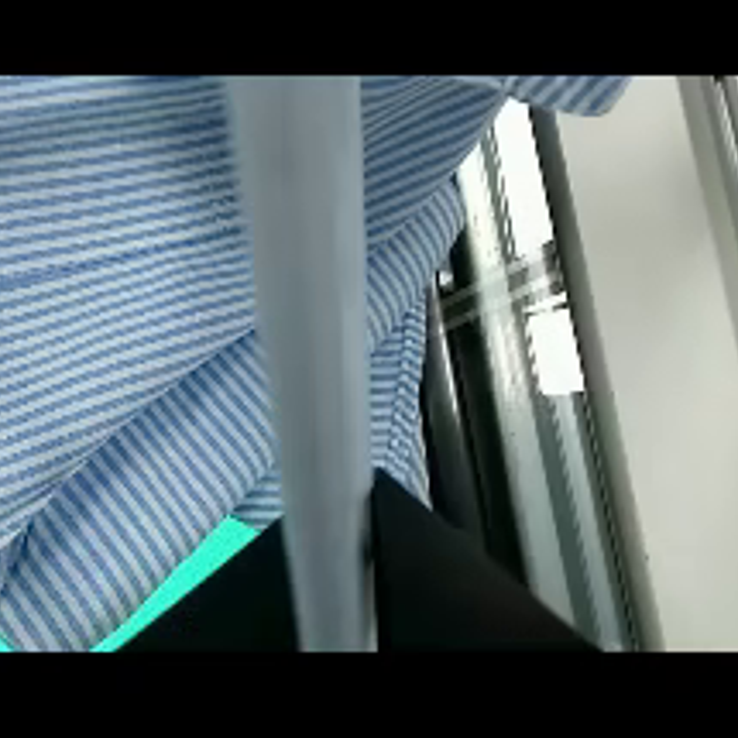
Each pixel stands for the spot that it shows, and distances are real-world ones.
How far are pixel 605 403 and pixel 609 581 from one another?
0.214ft

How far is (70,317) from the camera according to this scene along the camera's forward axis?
208 mm

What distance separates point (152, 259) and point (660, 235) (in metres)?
0.203

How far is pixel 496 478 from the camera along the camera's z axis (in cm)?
29.7

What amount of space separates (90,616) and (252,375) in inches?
3.08

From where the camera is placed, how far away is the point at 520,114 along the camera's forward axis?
31.6 cm

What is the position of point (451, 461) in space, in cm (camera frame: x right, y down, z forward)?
(2.9, 3.3, 29.3)

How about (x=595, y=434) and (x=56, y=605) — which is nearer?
(x=56, y=605)

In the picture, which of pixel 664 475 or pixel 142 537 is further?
pixel 664 475

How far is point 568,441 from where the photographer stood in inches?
11.99

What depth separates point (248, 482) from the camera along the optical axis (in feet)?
0.774

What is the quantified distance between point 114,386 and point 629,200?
21.3 centimetres

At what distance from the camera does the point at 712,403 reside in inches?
12.66

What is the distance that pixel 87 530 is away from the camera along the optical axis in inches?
8.48

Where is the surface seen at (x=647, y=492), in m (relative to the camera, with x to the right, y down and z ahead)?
(0.103, 0.046, 0.309)

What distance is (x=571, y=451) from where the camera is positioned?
305 mm

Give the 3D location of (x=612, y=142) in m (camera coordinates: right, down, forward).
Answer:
(0.095, -0.088, 0.325)

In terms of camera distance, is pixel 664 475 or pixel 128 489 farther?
pixel 664 475

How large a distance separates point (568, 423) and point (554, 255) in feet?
0.207

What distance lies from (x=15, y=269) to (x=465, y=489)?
0.544ft

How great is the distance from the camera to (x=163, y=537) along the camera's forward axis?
0.728 ft
